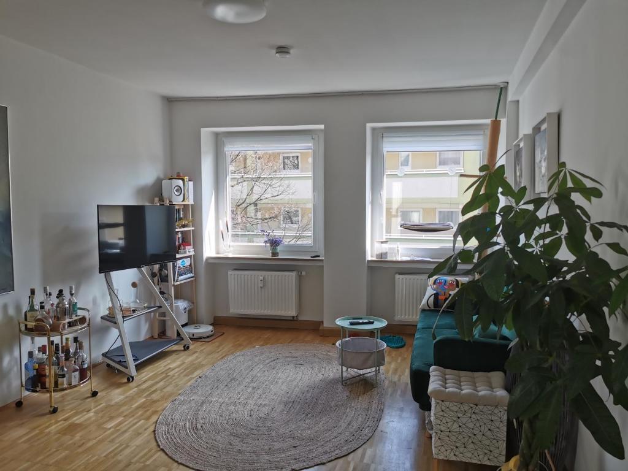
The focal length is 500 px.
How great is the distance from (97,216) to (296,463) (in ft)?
8.72

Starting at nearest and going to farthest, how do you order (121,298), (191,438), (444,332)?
(191,438)
(444,332)
(121,298)

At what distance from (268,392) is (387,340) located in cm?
169

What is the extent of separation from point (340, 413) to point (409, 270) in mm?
2334

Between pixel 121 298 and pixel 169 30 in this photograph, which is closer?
pixel 169 30

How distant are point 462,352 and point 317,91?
3129 millimetres

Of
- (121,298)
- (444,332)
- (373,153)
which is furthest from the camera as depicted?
(373,153)

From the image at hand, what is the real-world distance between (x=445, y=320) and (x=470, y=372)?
1.28m

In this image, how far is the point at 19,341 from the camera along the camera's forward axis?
3.45m

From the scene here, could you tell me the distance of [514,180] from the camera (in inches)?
165

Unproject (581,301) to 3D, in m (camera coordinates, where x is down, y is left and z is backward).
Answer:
(0.21, -0.86, -1.61)

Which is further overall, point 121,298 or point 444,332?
point 121,298

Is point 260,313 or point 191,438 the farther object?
point 260,313

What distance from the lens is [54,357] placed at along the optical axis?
3.59 m

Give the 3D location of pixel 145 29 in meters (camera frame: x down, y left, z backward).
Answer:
(-1.32, 1.07, -3.19)

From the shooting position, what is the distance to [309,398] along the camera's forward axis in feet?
11.9

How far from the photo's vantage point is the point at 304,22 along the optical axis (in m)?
3.10

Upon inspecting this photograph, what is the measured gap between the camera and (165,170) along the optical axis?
215 inches

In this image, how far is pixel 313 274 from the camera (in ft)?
18.4

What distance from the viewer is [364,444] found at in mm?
2945

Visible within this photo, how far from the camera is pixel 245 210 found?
19.3 feet

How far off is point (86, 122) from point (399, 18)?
2.74m

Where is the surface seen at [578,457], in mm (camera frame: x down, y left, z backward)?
(1038, -1239, -2340)
